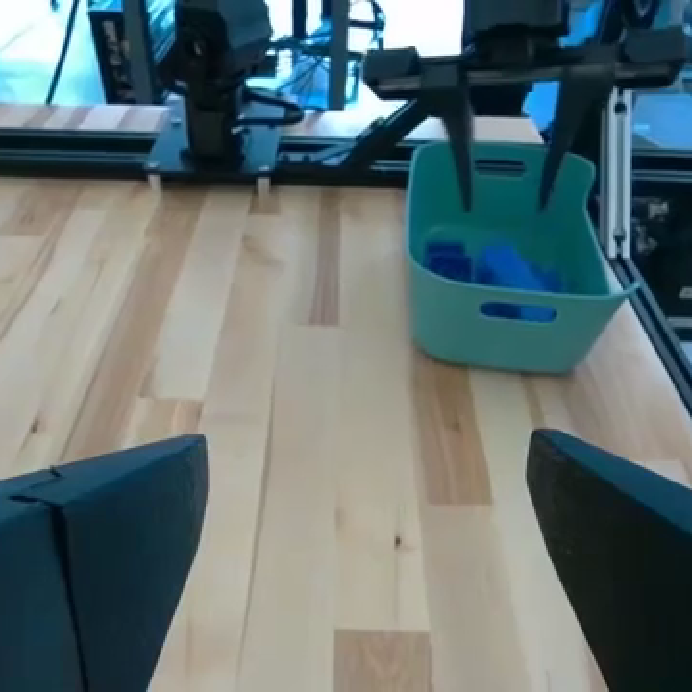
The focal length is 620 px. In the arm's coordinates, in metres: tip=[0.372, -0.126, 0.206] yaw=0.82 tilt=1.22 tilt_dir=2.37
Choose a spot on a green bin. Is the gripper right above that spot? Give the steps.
Green bin: at (508, 331)
Where the gripper would land: below the picture
Gap right in the picture ≈ 0.122 m
Gap up in the picture ≈ 0.243 m
Picture right, in the arm's axes = (cos(yaw), sin(yaw)) = (cos(0.82), sin(0.82)) = (0.682, 0.731)
Picture up, in the arm's axes = (-sin(yaw), cos(yaw)) = (-0.731, 0.682)
Move = gap right · picture right + gap up · picture up = 0.122 · (0.682, 0.731) + 0.243 · (-0.731, 0.682) = (-0.094, 0.255) m
New position = tip + move = (0.372, -0.126) + (-0.094, 0.255) = (0.278, 0.129) m
Length of the move = √((-0.094)² + 0.255²) = 0.272 m
Lined up (within 0.02 m)? 0.272 ≥ 0.02, so no
